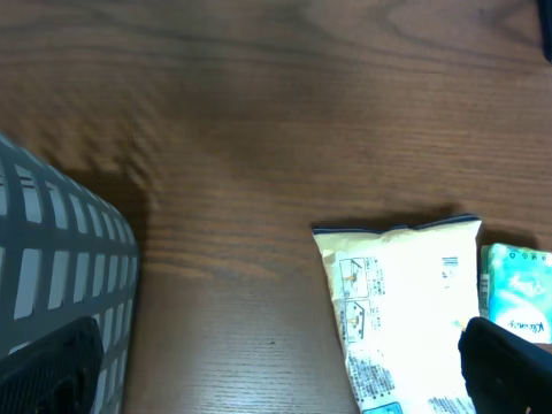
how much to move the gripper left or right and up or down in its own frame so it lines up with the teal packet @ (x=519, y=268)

right: 19.4 centimeters and down: 10.3 centimeters

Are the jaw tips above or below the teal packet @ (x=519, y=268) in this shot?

below

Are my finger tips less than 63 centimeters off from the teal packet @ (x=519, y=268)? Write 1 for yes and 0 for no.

1

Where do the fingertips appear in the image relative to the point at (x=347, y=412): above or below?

above

